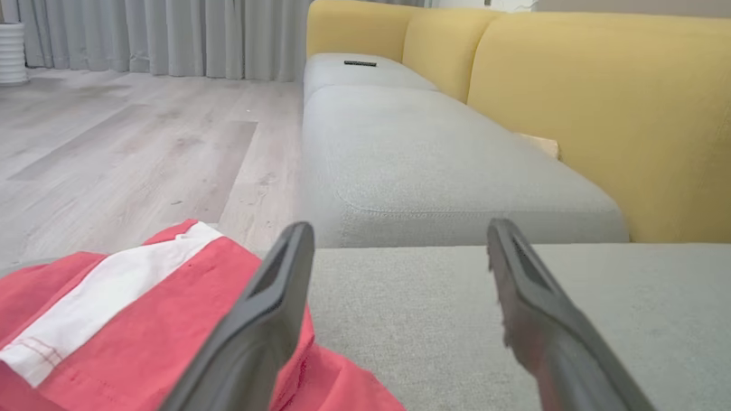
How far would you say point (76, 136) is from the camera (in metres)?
1.992

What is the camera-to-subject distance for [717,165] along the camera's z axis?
2.249ft

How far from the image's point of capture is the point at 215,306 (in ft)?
0.947

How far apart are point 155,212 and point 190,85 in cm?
218.6

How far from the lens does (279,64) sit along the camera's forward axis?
12.078ft

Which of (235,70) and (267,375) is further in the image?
(235,70)

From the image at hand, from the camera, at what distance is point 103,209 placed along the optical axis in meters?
1.366

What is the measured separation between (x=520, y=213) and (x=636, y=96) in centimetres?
36.7

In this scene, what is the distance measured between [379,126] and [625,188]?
1.793 ft

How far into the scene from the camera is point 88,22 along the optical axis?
132.30 inches

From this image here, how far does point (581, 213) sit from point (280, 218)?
90.0 cm

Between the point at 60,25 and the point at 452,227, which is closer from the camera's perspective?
the point at 452,227

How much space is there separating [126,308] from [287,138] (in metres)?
1.987

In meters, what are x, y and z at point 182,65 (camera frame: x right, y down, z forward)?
(-1.441, -1.114, 3.571)

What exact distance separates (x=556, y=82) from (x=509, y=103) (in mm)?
262

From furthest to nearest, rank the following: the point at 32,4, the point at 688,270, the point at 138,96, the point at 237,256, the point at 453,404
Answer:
1. the point at 32,4
2. the point at 138,96
3. the point at 688,270
4. the point at 237,256
5. the point at 453,404

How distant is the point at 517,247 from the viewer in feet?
0.312

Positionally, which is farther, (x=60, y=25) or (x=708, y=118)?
(x=60, y=25)

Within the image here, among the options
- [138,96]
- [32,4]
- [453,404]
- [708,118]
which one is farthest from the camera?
[32,4]

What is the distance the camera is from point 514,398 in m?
0.300

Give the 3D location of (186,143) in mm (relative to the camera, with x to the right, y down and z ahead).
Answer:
(-793, -279, 2019)

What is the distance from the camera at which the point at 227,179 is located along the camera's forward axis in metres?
1.647

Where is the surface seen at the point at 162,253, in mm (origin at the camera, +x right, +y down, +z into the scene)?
(-133, 31, 301)
